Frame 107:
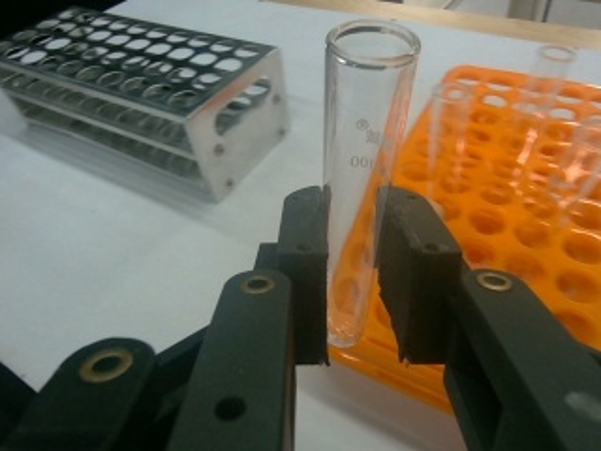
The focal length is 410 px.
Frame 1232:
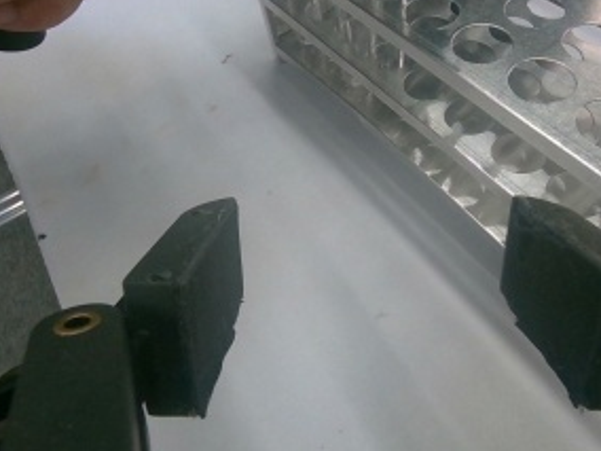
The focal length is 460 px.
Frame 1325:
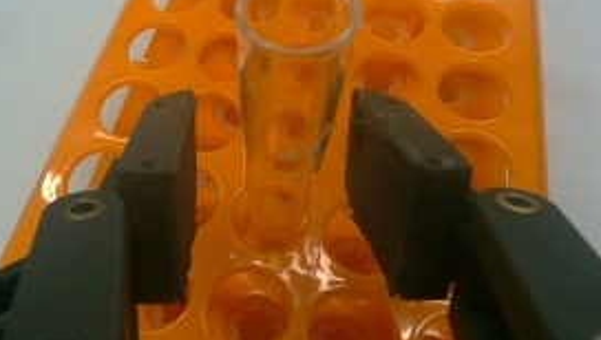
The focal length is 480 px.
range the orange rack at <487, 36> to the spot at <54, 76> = 6.4 inches
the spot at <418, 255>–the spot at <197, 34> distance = 3.6 inches
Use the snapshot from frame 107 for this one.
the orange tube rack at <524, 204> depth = 8.0 inches
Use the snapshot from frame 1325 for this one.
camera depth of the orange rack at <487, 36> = 5.5 inches
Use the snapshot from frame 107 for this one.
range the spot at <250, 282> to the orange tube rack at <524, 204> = 7.0 inches
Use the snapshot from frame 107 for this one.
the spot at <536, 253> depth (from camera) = 7.2 inches
